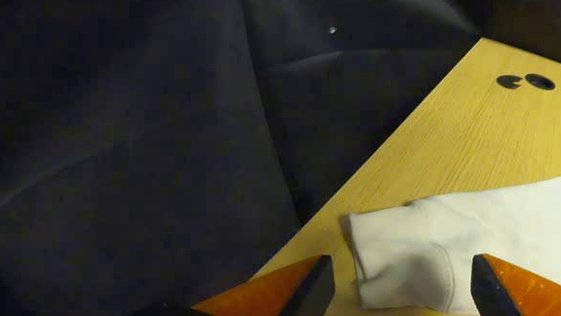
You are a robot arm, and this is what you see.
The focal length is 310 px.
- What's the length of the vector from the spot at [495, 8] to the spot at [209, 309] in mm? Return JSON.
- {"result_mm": 596}
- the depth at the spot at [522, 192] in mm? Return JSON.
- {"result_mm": 210}
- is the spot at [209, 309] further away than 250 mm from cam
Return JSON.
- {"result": false}
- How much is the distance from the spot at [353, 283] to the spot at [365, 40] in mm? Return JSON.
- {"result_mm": 485}
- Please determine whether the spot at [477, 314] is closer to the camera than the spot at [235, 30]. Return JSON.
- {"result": true}
